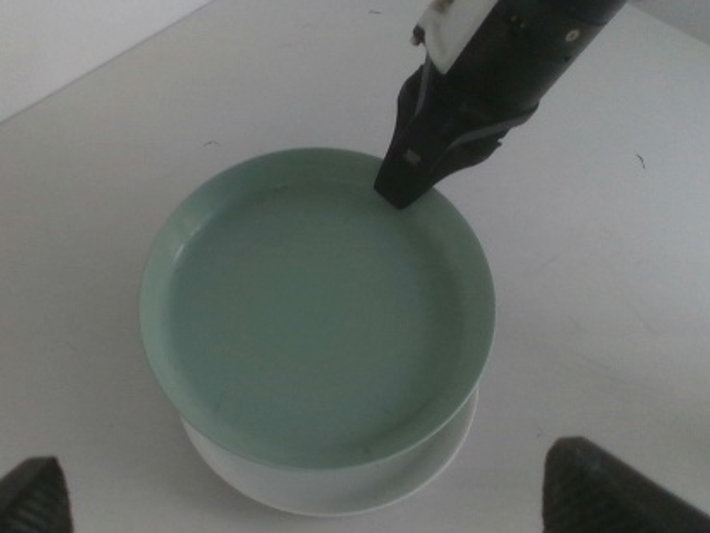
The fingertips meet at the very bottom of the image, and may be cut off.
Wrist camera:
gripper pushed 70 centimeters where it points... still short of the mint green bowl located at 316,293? No
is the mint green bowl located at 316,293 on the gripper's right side Yes
